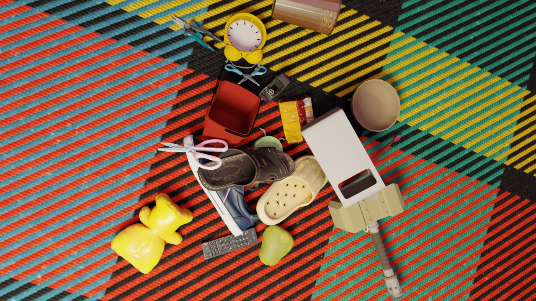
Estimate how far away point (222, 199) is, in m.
0.940
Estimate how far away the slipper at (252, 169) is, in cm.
94.8
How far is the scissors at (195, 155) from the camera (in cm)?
91.1
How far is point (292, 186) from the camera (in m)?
0.987
